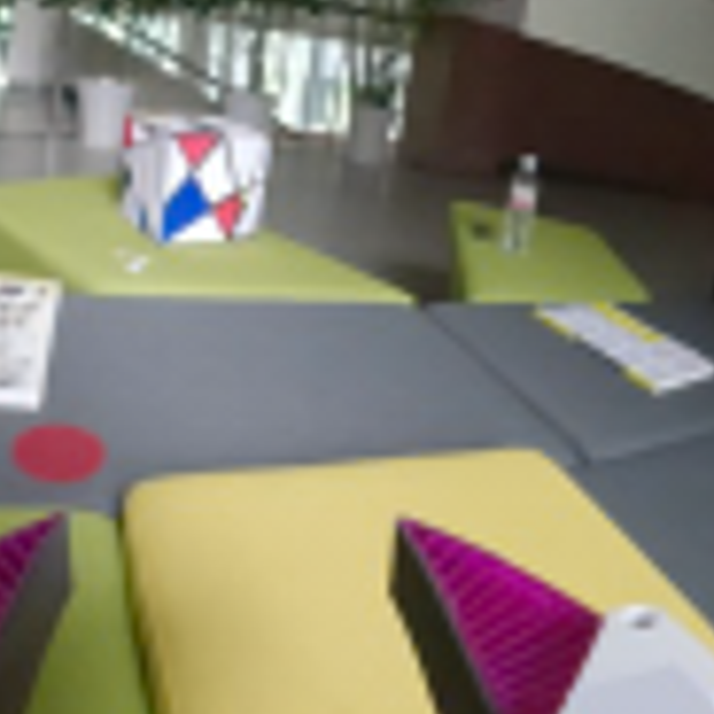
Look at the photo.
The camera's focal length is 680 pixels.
1. Where in the image do you see a white sheet, and how far from the camera (in cm)? If something is missing from the image, reply n/a.
<624, 345>, 117 cm
